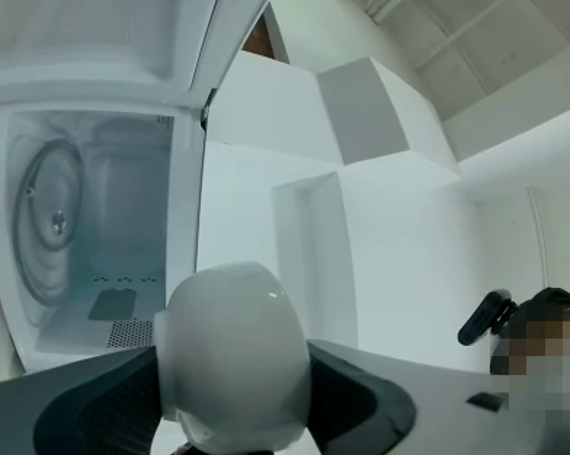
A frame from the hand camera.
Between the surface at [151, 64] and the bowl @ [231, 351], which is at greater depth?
surface at [151, 64]
